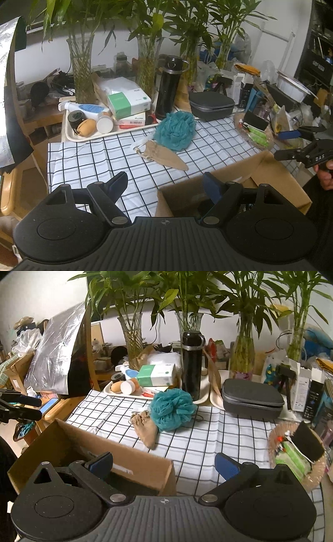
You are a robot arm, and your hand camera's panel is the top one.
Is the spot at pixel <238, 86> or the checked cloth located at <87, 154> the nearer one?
the checked cloth located at <87, 154>
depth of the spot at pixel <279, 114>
roughly 58.4 cm
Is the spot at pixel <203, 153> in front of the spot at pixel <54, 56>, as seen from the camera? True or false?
true
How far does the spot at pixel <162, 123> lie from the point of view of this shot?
roughly 44.7 cm
